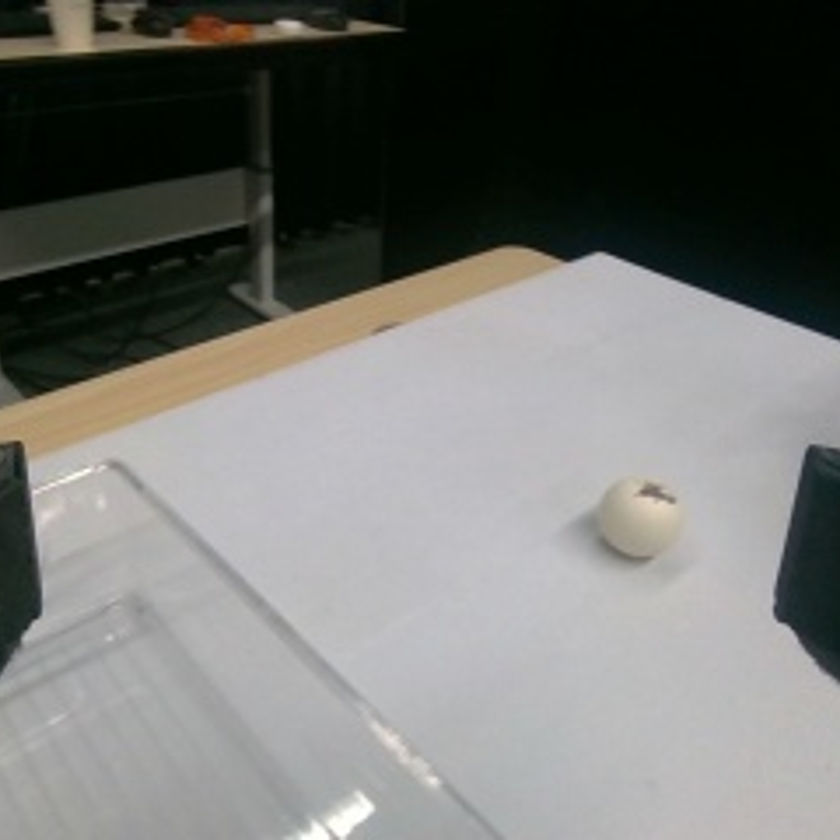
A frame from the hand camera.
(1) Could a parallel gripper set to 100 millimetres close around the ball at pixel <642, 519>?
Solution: Yes.
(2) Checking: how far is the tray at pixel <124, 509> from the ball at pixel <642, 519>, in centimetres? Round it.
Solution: They're about 24 centimetres apart.
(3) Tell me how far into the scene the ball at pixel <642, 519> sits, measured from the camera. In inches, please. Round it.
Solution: 14 inches, roughly.
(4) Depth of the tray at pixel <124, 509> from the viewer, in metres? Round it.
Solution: The camera is 0.33 metres from the tray at pixel <124, 509>.
